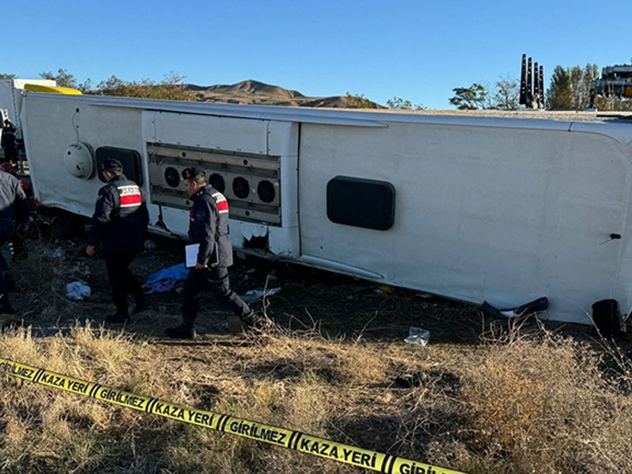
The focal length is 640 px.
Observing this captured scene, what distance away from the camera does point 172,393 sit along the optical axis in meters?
4.30

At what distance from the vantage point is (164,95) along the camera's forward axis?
2626cm

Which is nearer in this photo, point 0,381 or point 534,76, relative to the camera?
point 0,381

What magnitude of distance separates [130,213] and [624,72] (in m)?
13.5

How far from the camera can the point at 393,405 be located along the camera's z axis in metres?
4.25

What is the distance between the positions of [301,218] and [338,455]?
4.10 meters

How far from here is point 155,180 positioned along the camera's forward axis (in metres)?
8.12

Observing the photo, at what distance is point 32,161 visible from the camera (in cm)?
977

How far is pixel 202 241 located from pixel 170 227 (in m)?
2.85

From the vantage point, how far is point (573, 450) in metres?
3.26

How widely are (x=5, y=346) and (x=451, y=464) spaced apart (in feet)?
10.9

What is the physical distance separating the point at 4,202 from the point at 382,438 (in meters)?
4.76

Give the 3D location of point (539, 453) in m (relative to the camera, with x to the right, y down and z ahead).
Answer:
(1.14, 1.11, 3.23)

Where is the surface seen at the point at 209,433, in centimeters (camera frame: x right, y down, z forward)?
(-61, 113, 367)

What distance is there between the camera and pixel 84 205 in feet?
30.1

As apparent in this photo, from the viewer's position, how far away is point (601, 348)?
214 inches

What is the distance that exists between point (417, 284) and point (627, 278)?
6.56ft

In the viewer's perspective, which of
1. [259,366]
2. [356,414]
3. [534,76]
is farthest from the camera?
[534,76]

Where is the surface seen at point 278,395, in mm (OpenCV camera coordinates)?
(-247, 1046, 4198)

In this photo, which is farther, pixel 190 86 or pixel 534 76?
pixel 190 86

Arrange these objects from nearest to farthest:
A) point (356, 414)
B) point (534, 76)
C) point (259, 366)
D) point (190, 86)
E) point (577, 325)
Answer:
point (356, 414) < point (259, 366) < point (577, 325) < point (534, 76) < point (190, 86)

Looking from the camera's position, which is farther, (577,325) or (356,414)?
(577,325)

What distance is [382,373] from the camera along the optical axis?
15.9 feet
